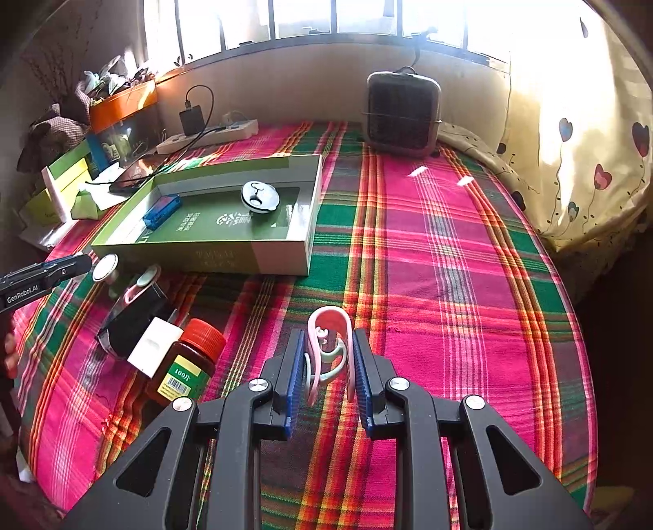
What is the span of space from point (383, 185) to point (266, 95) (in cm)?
42.9

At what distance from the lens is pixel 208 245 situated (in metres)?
0.17

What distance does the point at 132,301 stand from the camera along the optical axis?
0.474ft

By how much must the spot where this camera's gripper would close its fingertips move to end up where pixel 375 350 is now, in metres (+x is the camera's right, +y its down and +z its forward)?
(0.031, 0.011, 0.019)

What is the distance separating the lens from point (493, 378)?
12.5 cm

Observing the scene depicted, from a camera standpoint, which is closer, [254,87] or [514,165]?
[514,165]

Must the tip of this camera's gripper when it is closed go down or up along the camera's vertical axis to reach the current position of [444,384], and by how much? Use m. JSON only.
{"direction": "down", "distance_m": 0.031}

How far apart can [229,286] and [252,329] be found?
0.04 m

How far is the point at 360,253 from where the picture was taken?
20.4 centimetres

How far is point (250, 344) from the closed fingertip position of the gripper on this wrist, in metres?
0.06

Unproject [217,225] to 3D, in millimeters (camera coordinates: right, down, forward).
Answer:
(-110, -49, 239)

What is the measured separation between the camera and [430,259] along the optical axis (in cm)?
19.8

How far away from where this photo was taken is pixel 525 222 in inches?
9.30

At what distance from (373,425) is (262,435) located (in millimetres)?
35

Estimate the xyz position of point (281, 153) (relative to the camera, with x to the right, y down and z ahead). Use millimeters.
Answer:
(-69, -190, 363)

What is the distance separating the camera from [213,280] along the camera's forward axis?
191 millimetres

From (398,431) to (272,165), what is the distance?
282 mm

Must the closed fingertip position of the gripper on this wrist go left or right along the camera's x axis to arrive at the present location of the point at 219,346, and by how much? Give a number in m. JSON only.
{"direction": "left", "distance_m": 0.063}

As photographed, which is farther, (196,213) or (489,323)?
(196,213)

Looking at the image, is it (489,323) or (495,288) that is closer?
(489,323)

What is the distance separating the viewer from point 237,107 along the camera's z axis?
506mm

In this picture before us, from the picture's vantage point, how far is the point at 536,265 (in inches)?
7.41

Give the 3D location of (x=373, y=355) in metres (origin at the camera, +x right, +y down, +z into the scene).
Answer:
(0.020, 0.034, 0.097)

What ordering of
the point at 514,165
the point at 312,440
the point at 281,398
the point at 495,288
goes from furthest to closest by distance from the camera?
1. the point at 514,165
2. the point at 495,288
3. the point at 312,440
4. the point at 281,398

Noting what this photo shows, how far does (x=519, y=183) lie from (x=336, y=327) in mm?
452

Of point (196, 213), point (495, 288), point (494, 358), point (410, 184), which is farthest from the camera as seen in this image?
point (410, 184)

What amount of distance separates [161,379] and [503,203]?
0.39m
